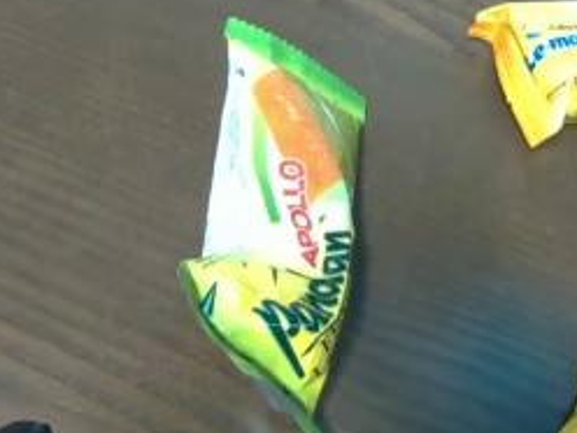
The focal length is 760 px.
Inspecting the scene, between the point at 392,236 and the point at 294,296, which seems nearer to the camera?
the point at 294,296

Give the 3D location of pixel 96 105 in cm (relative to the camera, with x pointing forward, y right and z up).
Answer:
(26.8, -6.4, 3.8)

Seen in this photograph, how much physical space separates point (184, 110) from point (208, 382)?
0.100 metres

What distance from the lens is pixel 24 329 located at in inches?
8.70

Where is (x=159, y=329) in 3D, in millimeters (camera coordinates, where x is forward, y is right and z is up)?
(223, -36, -32)

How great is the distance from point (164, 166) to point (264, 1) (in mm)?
91

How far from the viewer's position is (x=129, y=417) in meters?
0.209

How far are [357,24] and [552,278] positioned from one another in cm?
13.0

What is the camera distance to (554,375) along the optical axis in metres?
0.223

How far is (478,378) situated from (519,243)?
53 millimetres

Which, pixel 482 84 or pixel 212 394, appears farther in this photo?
pixel 482 84

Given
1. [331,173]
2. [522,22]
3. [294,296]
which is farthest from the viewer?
[522,22]

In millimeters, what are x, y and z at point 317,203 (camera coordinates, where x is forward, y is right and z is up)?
(215, 9, 4)

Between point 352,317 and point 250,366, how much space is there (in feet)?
0.155

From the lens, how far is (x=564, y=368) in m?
0.224

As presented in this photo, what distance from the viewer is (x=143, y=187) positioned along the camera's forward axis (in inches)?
9.84

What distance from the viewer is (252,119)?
22.9 cm

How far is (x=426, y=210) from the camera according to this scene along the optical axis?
254 mm

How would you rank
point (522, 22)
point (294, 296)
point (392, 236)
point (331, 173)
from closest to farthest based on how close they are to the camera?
point (294, 296) → point (331, 173) → point (392, 236) → point (522, 22)

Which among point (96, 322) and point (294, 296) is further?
point (96, 322)

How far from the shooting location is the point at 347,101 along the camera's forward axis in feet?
0.869

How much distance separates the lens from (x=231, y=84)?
0.780 feet

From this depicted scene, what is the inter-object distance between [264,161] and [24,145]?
8.4 centimetres
